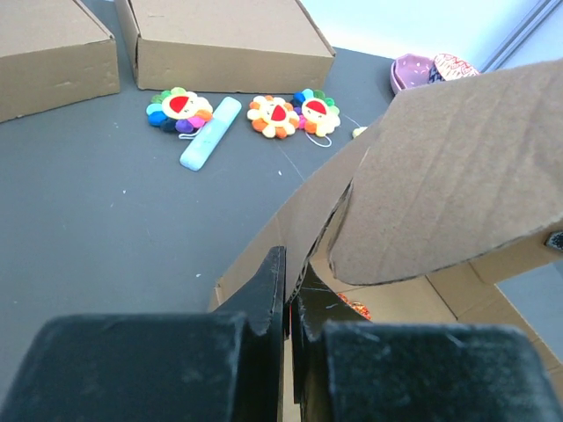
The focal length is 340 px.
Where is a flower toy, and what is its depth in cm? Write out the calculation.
Position in the image: (274, 118)
Edges: (247, 115), (298, 119)
Size in pixels = sqrt((298 - 247)^2 + (119 - 115)^2) = 51 px
Physical size ≈ 6.6 cm
Distance = focal length * physical size / size in pixels = 340 * 6.6 / 51 = 44.0 cm
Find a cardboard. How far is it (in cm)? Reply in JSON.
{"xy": [57, 50], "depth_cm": 30.7}
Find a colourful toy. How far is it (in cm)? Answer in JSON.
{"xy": [318, 112], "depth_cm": 46.4}
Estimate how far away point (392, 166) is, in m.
0.09
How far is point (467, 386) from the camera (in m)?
0.03
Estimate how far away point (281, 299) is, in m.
0.09
